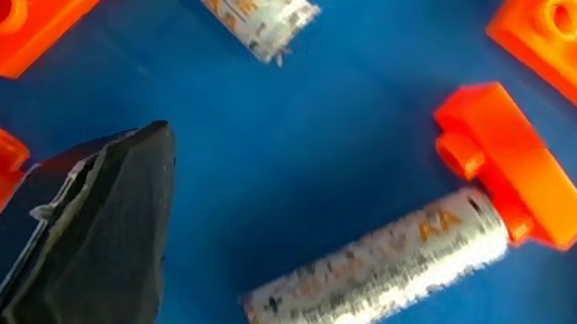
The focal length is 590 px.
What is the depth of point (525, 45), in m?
0.113
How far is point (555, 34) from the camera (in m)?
0.109
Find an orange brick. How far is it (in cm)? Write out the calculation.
Location: (515, 164)
Edge pixels: (450, 94), (566, 248)
Apparent size = √((566 − 450)² + (248 − 94)²) = 193 px
Real size ≈ 3.5 cm
Distance = focal length × real size ÷ apparent size = 590 × 3.5 ÷ 193 = 10.7 cm
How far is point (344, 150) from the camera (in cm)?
11.3
